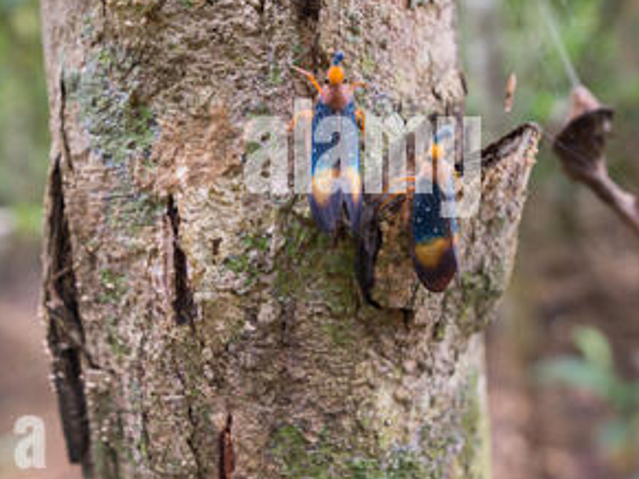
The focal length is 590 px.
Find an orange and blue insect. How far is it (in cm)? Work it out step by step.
Pixel: (334, 152)
Edge pixels: (334, 56), (337, 229)
Span in pixels = √((337 − 334)² + (229 − 56)²) = 173 px
True span ≈ 4.1 cm
Depth = focal length × true span / span in pixels = 590 × 4.1 / 173 = 14.0 cm
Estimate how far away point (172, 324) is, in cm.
14.7
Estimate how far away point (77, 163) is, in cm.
15.6
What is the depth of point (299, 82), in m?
0.144
